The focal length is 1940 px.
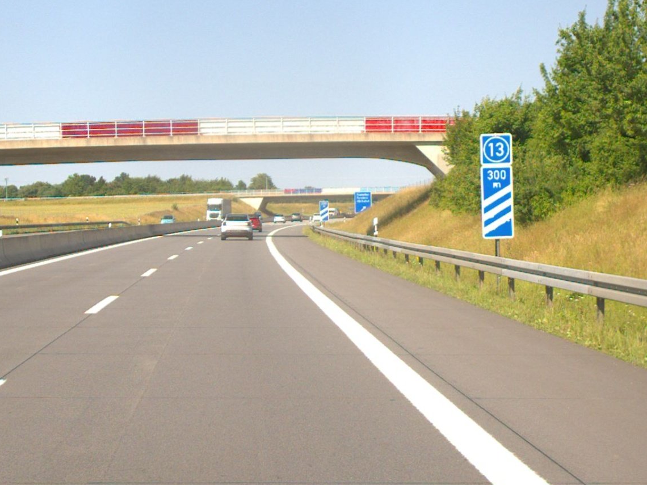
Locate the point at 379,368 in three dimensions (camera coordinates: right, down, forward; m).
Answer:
(0.54, 1.21, 18.78)

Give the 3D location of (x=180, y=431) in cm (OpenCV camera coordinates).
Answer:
(-97, 129, 1326)

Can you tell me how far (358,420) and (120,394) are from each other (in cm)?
279

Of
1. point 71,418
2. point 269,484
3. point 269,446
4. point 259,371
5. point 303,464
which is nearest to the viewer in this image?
point 269,484

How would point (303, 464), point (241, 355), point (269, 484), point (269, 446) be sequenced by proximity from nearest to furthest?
point (269, 484), point (303, 464), point (269, 446), point (241, 355)

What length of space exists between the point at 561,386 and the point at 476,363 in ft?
8.30

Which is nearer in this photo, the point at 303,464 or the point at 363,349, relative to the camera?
the point at 303,464

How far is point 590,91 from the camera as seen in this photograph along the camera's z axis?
67.5 m

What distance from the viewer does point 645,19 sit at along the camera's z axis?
195 ft

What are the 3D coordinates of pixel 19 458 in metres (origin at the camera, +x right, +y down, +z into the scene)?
(-1.86, 1.31, 11.82)

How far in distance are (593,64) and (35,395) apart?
47.4 meters

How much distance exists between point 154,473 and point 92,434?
7.09 feet

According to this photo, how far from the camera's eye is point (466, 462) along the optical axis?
11937mm

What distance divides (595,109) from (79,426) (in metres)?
50.3

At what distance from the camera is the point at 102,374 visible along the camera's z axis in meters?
18.0

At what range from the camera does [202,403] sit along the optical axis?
49.5 feet

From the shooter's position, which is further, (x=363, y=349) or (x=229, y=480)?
(x=363, y=349)

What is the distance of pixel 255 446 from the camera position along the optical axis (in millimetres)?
12486

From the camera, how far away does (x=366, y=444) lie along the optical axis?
12.7 metres

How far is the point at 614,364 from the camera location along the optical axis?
19401 millimetres

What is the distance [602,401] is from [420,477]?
4752 mm

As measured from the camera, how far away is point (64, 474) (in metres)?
11.1
